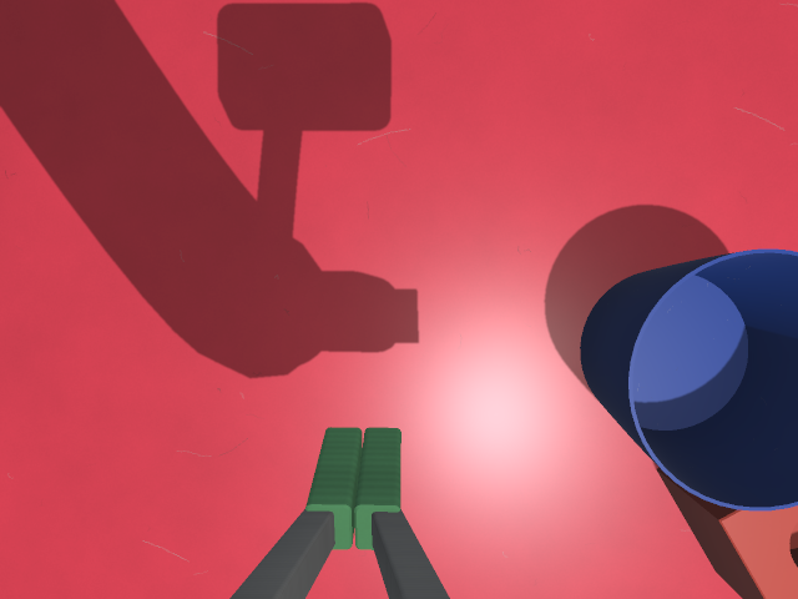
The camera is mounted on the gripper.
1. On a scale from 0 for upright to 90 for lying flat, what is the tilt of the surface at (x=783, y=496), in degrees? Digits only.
4
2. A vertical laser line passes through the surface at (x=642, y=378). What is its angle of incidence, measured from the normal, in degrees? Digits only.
0
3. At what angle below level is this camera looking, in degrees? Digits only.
86
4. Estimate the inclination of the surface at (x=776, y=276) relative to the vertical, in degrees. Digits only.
5
